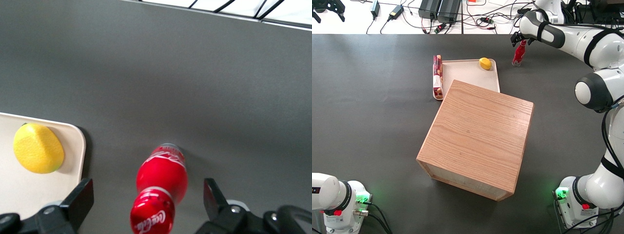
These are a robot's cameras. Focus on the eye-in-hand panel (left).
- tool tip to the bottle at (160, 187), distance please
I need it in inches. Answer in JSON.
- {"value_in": 1.0}
